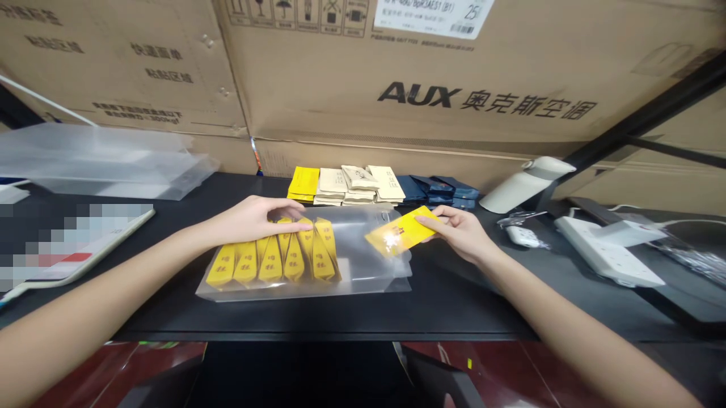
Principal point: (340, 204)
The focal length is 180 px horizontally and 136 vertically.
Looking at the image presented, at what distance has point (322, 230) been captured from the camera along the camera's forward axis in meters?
0.260

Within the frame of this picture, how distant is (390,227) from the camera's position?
0.910 ft

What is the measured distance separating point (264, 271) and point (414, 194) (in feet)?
1.088

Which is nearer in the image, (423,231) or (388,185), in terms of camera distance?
(423,231)

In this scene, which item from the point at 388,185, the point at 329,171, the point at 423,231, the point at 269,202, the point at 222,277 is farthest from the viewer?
the point at 329,171

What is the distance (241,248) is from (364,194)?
0.756 ft

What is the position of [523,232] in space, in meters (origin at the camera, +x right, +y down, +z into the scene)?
(0.377, 0.076, 0.367)

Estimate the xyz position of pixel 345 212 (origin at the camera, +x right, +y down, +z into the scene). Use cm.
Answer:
(1.0, 1.5, 28.0)

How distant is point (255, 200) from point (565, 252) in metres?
0.607

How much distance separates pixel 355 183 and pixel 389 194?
0.079 meters

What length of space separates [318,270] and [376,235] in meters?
0.112

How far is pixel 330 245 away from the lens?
24.2 centimetres

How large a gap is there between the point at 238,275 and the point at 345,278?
0.139 m

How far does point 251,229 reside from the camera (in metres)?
0.226

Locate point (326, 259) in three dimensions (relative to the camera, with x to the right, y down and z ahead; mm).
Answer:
(-17, 90, 224)

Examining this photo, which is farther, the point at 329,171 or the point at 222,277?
the point at 329,171

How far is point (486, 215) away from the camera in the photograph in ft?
1.513

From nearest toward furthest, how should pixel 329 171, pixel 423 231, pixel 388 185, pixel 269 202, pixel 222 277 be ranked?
1. pixel 222 277
2. pixel 269 202
3. pixel 423 231
4. pixel 388 185
5. pixel 329 171

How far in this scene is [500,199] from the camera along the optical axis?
416 mm

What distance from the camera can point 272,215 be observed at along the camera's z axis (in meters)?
0.278

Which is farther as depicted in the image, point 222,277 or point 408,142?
point 408,142

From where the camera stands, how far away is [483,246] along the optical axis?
0.802 feet

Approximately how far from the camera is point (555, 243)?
1.281ft
